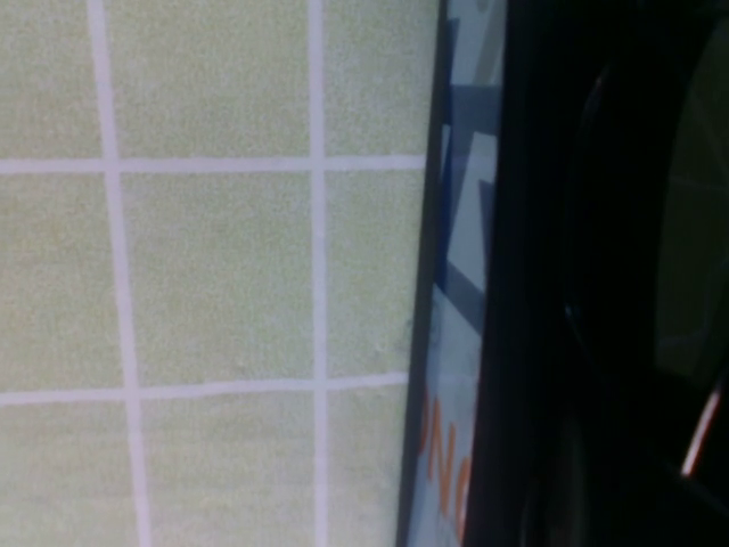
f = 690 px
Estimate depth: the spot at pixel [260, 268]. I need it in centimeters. Somewhere near 14.1 cm.
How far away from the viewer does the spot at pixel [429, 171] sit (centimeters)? Depth: 13.9 cm.
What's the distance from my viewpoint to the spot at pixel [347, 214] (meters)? The camera is 0.140 m from the spot at pixel [347, 214].
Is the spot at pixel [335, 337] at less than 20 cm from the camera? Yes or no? Yes
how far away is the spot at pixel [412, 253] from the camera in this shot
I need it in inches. Its depth is about 5.7 in.
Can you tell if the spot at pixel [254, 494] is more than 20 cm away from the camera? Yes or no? No
